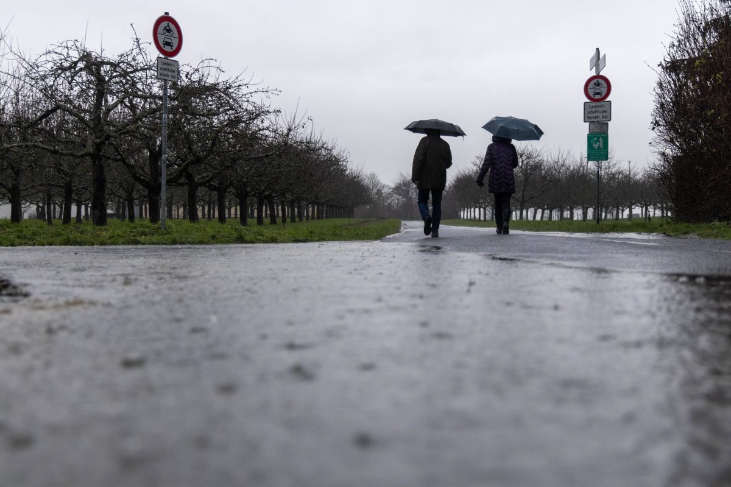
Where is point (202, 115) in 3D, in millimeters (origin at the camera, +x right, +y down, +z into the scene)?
(-4854, -3820, 19953)

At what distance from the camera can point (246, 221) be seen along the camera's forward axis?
117 feet

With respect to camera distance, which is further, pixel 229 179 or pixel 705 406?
pixel 229 179

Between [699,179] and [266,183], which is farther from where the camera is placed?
[266,183]

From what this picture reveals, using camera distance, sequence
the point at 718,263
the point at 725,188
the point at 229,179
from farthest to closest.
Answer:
1. the point at 229,179
2. the point at 725,188
3. the point at 718,263

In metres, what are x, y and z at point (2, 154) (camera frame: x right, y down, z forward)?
(-11.60, -2.85, 21.39)

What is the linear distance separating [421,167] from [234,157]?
495 inches

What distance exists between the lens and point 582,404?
1631 millimetres

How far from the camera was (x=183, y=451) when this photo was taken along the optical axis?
134 centimetres

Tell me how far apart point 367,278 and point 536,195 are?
2505 inches

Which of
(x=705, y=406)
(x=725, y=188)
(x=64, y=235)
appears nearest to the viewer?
(x=705, y=406)

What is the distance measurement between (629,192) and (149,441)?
256 ft

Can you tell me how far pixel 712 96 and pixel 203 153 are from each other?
51.7 feet

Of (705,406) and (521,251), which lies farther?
(521,251)

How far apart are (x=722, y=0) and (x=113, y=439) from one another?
18717mm

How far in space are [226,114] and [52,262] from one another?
16.5m

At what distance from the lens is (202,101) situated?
2028 cm

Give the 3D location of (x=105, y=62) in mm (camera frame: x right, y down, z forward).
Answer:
(-7843, -5458, 20172)

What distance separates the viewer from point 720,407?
1.63 meters

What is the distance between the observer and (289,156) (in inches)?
1196

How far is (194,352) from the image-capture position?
223cm

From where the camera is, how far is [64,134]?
27.1 metres

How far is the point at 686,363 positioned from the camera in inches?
82.2
